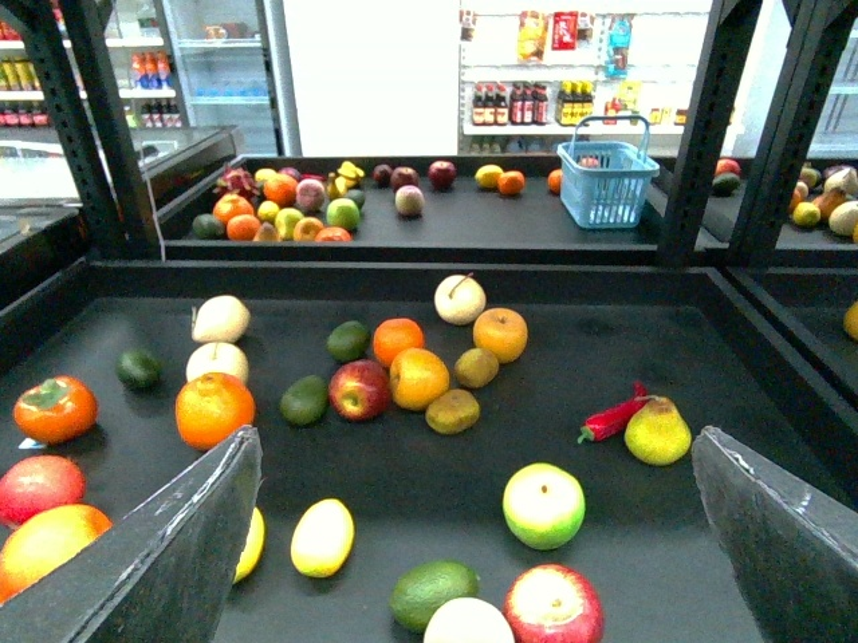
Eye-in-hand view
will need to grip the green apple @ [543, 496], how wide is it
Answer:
8.2 cm
